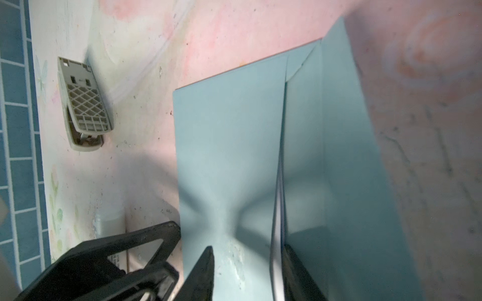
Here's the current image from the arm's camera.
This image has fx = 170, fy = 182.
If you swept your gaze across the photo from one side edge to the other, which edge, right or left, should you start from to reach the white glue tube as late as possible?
right
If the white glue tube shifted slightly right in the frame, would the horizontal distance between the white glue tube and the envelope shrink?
yes
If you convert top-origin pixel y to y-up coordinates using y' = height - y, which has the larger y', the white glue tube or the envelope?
the envelope
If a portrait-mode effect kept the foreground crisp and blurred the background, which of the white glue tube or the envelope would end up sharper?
the envelope
